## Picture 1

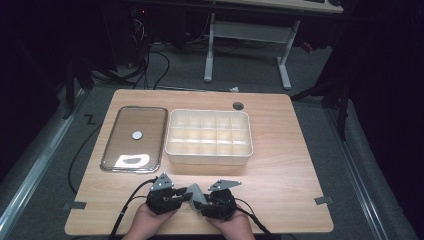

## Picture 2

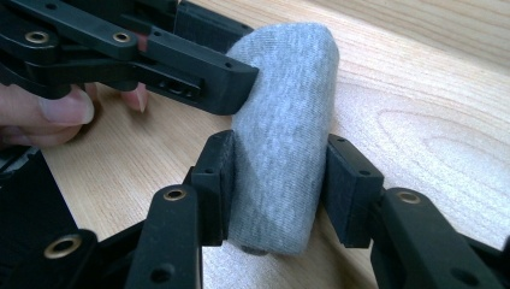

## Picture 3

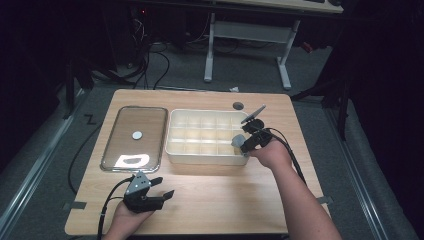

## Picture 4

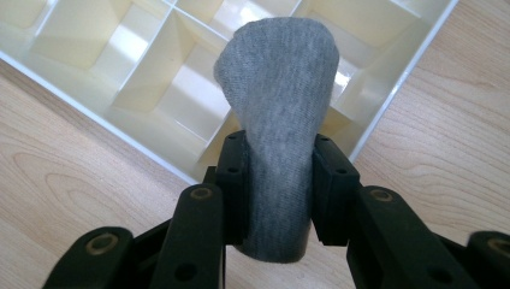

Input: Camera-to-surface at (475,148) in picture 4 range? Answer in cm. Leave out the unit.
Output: 18.1
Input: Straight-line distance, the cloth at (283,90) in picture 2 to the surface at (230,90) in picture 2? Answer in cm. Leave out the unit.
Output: 2.1
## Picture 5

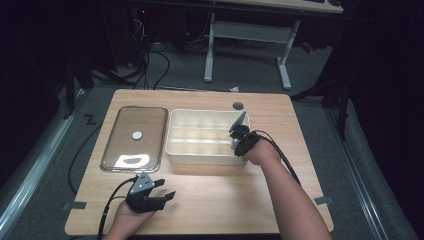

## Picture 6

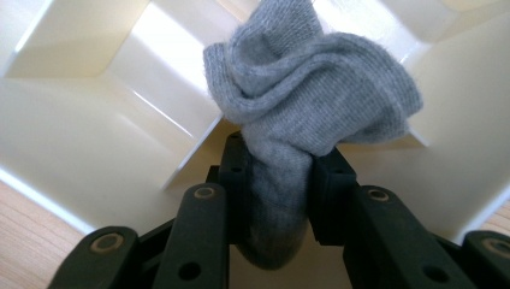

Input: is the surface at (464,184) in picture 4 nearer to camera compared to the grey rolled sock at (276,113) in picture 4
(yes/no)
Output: no
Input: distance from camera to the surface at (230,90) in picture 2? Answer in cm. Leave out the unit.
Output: 9.4
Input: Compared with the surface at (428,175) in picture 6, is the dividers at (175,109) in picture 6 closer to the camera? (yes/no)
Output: no
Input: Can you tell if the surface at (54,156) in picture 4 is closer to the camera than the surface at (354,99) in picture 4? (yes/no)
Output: no
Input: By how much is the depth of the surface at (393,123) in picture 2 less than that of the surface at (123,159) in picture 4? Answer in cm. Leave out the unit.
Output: 8.1
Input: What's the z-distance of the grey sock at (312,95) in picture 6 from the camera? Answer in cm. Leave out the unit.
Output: 7.3
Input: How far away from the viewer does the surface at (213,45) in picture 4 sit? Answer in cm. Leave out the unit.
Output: 16.7
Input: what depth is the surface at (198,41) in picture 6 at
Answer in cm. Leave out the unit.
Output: 12.0
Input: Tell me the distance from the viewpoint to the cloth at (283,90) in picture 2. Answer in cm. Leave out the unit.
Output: 8.3
